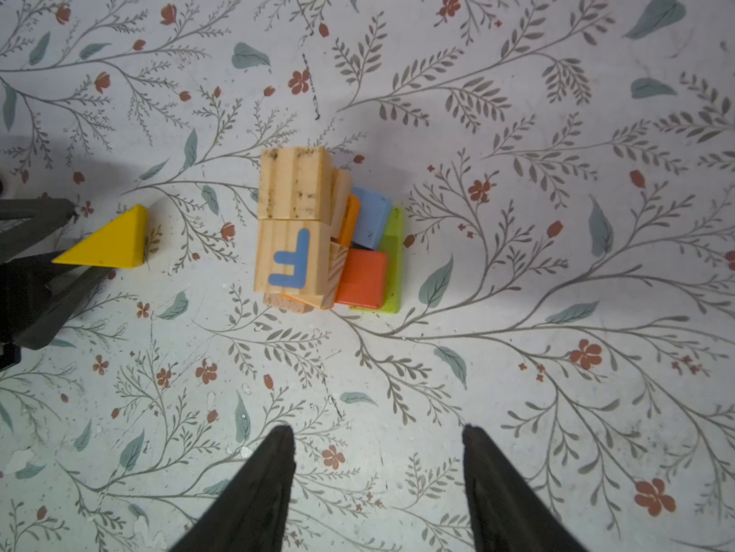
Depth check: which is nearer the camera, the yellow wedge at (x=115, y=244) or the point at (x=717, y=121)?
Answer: point at (x=717, y=121)
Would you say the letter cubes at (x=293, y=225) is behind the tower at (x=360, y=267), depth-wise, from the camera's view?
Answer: No
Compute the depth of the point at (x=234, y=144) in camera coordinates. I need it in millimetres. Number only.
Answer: 225
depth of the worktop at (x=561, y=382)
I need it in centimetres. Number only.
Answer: 17.3
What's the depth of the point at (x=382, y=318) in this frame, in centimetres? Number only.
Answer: 19.8
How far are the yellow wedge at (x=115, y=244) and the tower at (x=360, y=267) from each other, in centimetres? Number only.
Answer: 18.4
